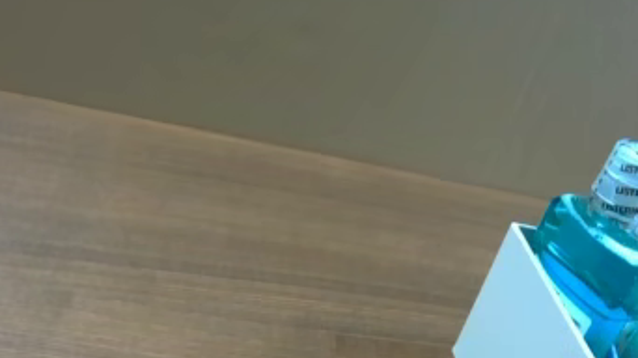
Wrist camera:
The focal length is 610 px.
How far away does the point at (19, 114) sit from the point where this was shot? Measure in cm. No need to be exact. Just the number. 55
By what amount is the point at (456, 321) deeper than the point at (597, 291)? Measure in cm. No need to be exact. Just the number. 13
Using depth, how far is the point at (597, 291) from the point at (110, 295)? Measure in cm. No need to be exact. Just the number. 27
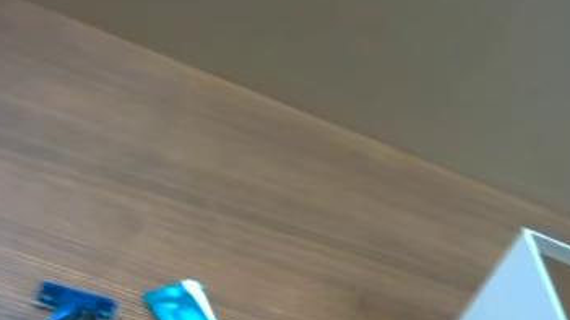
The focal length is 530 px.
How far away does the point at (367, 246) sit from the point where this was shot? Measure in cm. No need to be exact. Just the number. 45
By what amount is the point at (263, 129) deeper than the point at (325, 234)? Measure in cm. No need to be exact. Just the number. 12
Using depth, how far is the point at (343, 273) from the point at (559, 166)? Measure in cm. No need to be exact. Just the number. 37
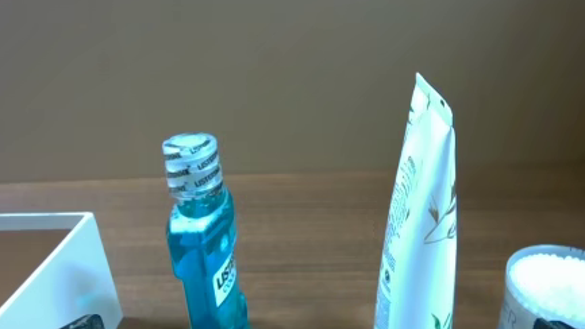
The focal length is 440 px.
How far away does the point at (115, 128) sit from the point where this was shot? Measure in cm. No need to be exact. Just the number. 61
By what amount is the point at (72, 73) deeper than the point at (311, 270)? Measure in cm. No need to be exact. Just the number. 16
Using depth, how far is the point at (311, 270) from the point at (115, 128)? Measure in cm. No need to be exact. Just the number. 35
